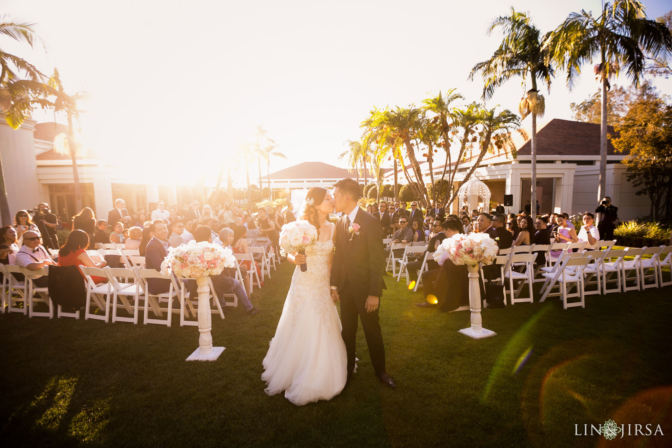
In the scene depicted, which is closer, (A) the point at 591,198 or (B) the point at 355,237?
(B) the point at 355,237

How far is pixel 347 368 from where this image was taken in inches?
145

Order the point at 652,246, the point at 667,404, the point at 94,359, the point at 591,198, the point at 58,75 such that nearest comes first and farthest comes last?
the point at 667,404
the point at 94,359
the point at 652,246
the point at 58,75
the point at 591,198

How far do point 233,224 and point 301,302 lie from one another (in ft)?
17.4

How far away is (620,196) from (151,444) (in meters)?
25.3

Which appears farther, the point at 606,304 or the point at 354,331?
the point at 606,304

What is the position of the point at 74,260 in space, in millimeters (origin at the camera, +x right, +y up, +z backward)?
(-4864, -684, -5746)

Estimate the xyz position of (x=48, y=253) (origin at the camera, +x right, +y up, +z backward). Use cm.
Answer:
(-639, -66, -686)

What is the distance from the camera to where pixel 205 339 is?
4.41 meters

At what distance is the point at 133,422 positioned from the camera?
3.12 meters

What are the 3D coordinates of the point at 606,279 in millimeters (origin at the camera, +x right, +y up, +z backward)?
(6804, -1403, -7766)

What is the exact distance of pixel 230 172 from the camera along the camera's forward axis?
3531 cm

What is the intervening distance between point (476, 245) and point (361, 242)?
90.3 inches

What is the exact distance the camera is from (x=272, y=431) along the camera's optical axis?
9.60ft

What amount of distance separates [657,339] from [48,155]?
111 ft

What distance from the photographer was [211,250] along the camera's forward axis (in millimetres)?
4363

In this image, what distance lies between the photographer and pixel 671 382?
3.56m

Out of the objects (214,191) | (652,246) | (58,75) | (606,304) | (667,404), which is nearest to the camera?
(667,404)

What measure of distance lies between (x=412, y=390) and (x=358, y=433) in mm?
940

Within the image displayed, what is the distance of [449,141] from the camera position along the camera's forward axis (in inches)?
663

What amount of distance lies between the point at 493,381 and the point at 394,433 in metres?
1.54

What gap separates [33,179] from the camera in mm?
19922

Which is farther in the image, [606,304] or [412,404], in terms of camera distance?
[606,304]
